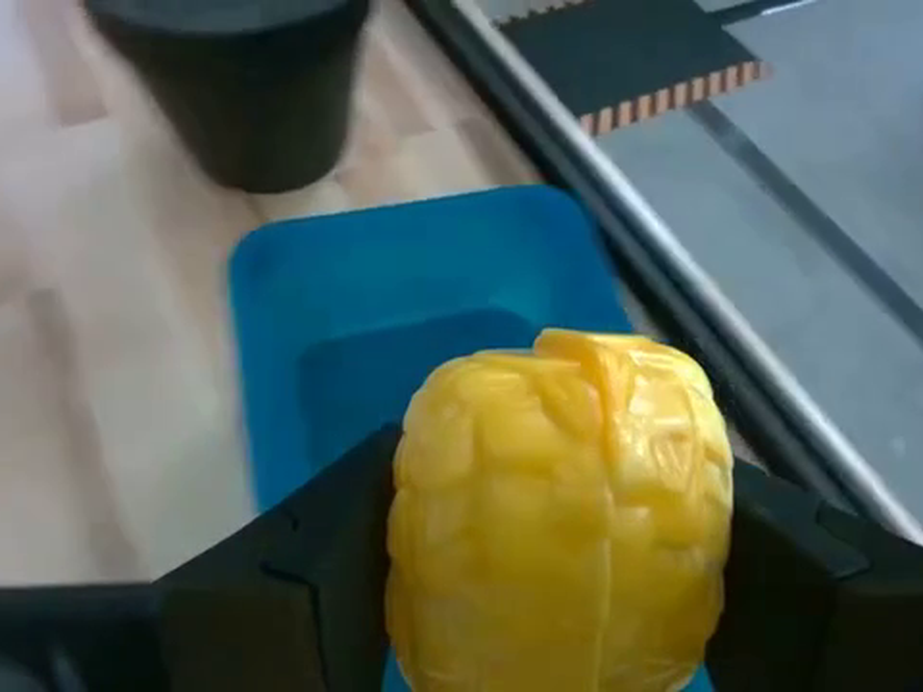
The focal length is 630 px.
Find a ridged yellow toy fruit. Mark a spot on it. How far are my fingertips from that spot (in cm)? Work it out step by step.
Where the fingertips would meet: pixel (544, 450), depth ≈ 10.9 cm
Ridged yellow toy fruit: pixel (562, 508), depth ≈ 7.1 cm
Forward = object depth - fingertip depth = 7.1 - 10.9 = -3.8 cm
Right of the fingertips ≈ -0.2 cm
Down from the fingertips ≈ 0.0 cm
Distance = √(forward² + right² + down²) = √((-3.8)² + (-0.2)² + 0.0²) = 3.8 cm
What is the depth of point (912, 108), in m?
1.743
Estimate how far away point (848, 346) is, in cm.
133.0
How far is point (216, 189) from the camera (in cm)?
30.1
